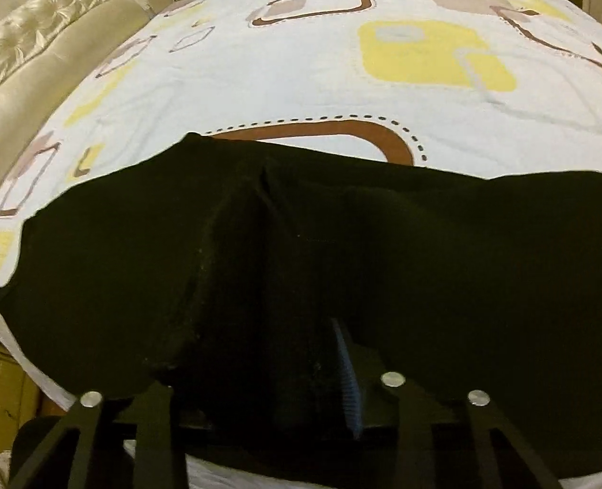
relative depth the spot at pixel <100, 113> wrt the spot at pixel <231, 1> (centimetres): -21.5
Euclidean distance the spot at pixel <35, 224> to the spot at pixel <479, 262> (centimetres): 45.6
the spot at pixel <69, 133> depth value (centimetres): 48.6
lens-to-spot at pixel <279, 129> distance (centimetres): 24.9
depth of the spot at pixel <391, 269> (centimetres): 12.8
